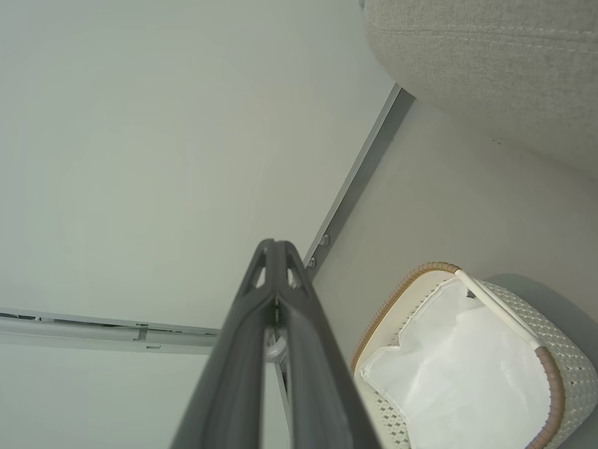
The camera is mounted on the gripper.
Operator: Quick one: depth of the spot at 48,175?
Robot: 24.8 in.
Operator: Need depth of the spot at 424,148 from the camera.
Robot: 28.9 in.
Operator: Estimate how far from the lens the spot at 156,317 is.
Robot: 36.9 in.
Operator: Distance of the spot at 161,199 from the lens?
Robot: 29.3 in.
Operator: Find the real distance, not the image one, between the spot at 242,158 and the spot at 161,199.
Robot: 9.0 in.
